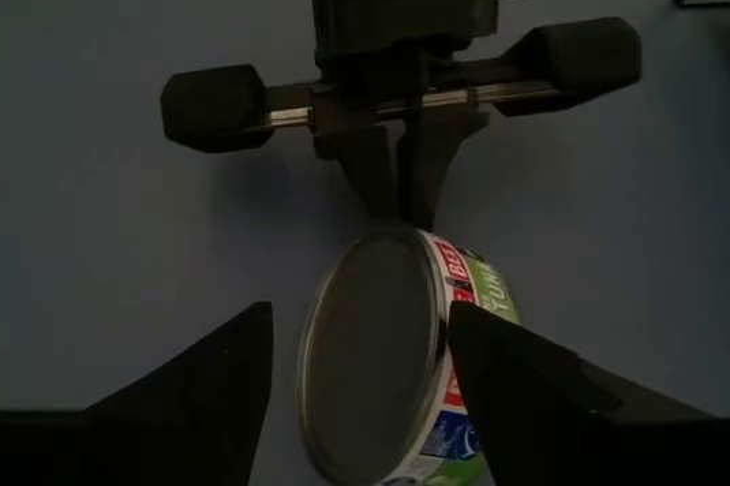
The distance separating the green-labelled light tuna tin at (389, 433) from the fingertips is 4 centimeters.
